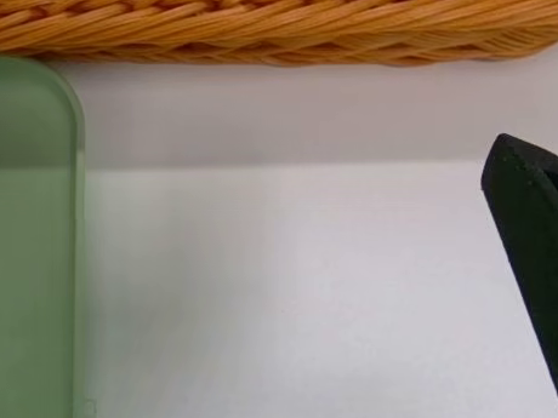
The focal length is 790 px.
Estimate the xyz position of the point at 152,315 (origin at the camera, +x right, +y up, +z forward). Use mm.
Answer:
(-46, -38, 278)

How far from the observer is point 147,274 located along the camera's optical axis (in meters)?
0.283

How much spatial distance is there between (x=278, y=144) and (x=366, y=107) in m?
0.037

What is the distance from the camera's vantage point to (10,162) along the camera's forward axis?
0.948ft

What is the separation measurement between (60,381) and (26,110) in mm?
105

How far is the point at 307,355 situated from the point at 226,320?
0.030 meters

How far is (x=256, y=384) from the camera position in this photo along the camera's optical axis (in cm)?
27.4

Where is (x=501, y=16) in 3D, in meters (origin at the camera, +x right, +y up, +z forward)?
(0.058, 0.052, 0.228)

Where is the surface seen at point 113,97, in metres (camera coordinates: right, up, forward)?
(-0.065, 0.044, 0.304)

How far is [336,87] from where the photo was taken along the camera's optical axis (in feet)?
1.028

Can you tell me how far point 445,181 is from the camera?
1.001 ft

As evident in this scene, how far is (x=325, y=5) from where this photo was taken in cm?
22.3

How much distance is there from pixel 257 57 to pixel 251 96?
15mm

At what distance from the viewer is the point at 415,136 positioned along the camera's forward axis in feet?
1.017

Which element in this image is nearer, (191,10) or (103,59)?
(191,10)

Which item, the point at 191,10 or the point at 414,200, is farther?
the point at 414,200

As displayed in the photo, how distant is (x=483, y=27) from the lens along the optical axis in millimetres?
231

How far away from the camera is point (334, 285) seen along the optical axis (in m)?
0.288

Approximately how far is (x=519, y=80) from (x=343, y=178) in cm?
7.9

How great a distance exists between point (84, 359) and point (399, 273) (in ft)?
0.378
